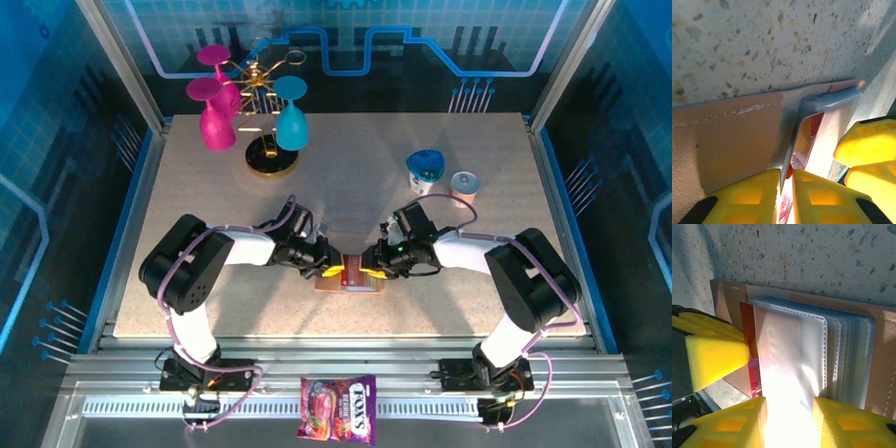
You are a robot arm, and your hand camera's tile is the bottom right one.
How far away along the pointing direction is the red credit card seen at (x=749, y=340) from the gripper fingertips? I need it in cm. Just the number.

4.2

Tell me the sideways offset of the red credit card seen at (x=749, y=340) relative to the end effector. I need it in cm.

left: 2.7

